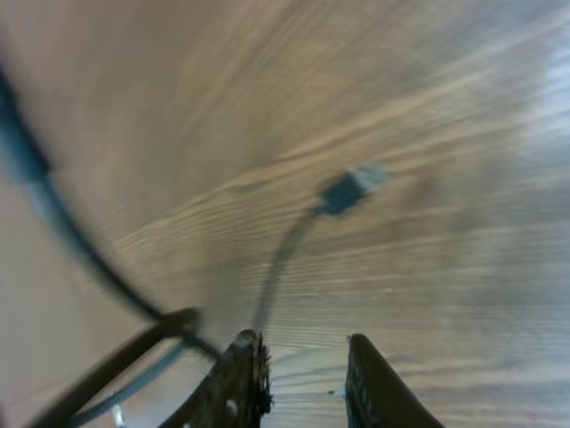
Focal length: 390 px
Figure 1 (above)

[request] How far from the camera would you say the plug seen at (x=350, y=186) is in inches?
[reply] 10.8
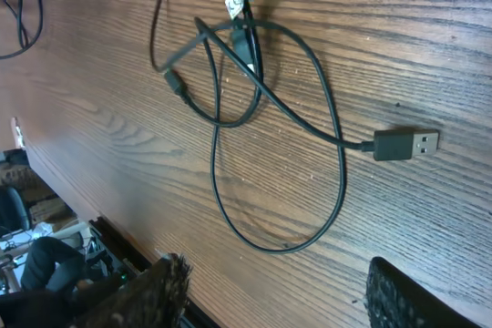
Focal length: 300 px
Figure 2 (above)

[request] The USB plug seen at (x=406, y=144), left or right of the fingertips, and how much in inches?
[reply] right: 2.5
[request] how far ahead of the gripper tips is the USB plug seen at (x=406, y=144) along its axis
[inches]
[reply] 2.6
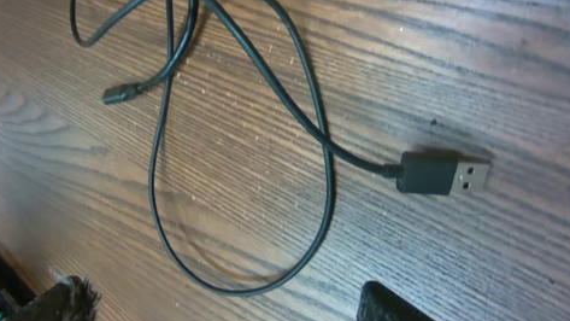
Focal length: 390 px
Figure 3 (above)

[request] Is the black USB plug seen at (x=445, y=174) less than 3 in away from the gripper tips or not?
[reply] no
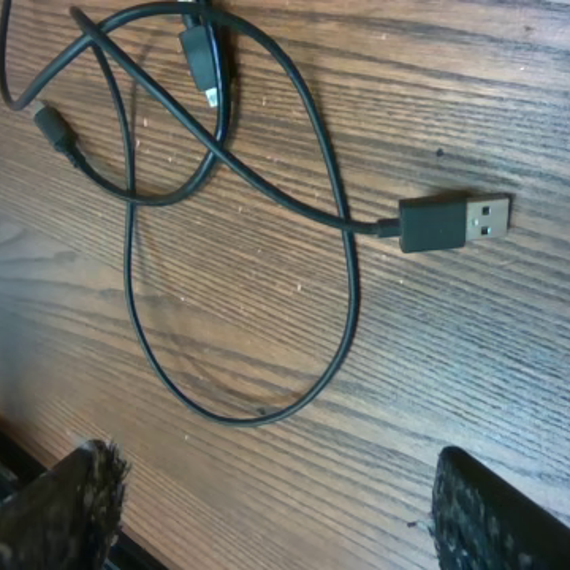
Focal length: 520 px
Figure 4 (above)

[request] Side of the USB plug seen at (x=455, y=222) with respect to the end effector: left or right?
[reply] right
